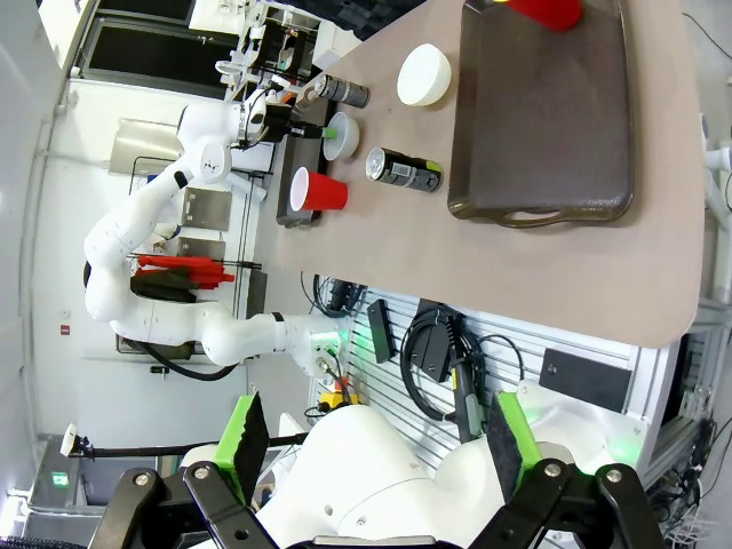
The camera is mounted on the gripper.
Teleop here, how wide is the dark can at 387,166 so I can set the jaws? 4.4 cm
